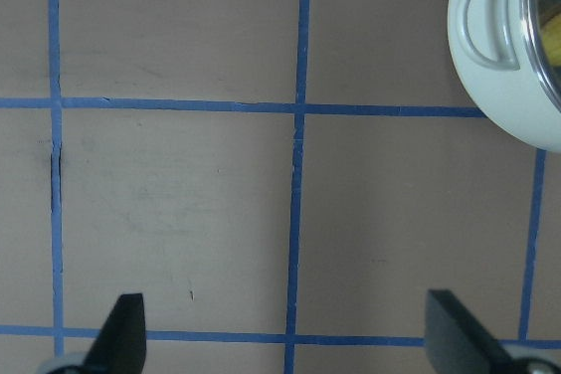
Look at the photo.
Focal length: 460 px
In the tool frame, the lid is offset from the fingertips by 190 mm right, 101 mm up and 163 mm forward.
